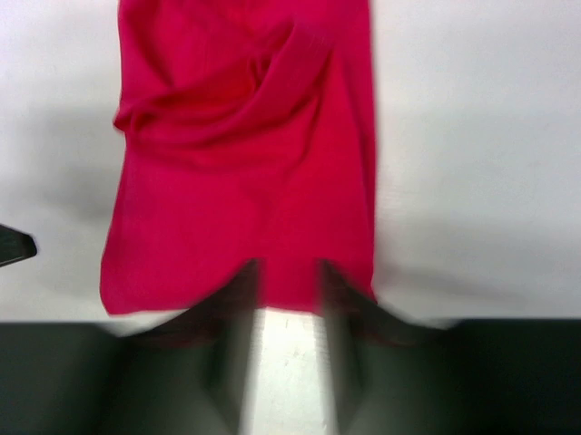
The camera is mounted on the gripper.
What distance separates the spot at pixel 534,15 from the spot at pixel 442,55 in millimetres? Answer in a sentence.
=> A straight line from the spot at pixel 534,15 to the spot at pixel 442,55 would be 55 millimeters long.
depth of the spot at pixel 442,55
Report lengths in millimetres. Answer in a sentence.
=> From the lens, the spot at pixel 442,55 is about 230 millimeters away.
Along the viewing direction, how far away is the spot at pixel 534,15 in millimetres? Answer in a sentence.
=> The spot at pixel 534,15 is at a depth of 216 millimeters.
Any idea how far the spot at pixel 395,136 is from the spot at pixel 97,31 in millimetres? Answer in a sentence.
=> The straight-line distance between the spot at pixel 395,136 and the spot at pixel 97,31 is 272 millimeters.
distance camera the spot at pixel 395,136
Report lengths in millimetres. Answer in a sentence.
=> The distance between the camera and the spot at pixel 395,136 comes out to 236 millimeters.
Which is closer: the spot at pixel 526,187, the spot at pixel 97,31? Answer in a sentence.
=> Looking at the spot at pixel 526,187 and the spot at pixel 97,31, what sits nearer the lens is the spot at pixel 526,187.
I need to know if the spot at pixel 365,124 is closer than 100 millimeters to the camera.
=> No
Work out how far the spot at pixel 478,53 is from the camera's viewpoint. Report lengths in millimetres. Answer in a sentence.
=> The z-distance from the camera to the spot at pixel 478,53 is 224 millimeters.
